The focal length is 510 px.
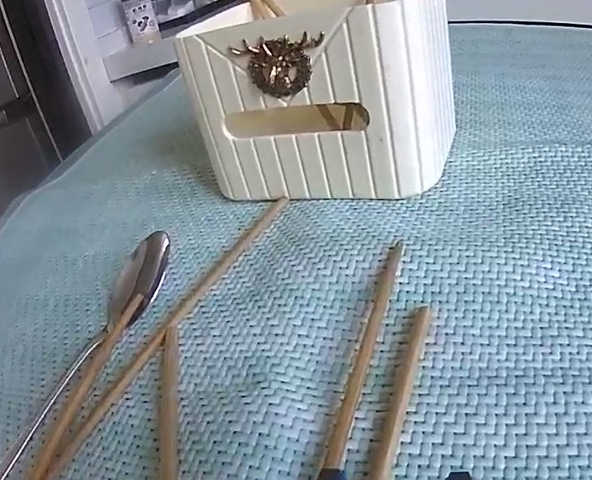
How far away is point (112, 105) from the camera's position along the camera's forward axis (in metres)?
0.91

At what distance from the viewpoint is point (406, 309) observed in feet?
0.76

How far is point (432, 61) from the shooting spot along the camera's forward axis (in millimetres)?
281

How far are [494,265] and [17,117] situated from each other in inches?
40.40

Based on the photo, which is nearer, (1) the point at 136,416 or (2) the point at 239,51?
(1) the point at 136,416

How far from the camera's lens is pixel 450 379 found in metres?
0.19

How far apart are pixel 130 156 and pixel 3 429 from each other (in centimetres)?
33.2

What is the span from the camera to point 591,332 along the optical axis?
0.634 ft

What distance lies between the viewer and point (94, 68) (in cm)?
85.7

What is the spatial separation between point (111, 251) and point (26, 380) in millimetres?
119

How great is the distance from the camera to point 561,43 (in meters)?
0.55

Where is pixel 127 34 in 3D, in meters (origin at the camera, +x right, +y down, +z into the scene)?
(-0.346, -0.420, 0.921)

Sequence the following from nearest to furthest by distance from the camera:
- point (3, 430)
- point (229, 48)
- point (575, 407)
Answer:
point (575, 407) → point (3, 430) → point (229, 48)

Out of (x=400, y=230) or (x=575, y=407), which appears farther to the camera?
(x=400, y=230)

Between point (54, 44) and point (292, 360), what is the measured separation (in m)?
0.85

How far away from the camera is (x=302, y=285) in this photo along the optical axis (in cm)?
25.7

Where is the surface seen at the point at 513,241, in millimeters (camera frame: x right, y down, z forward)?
(112, -2, 248)

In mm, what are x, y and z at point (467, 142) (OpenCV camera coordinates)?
(125, -77, 364)

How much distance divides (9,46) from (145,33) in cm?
28.1

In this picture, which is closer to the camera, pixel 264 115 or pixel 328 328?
pixel 328 328

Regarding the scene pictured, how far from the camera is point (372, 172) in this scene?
0.31 m

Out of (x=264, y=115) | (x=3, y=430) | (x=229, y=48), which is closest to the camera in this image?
(x=3, y=430)

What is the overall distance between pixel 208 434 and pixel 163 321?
93 mm
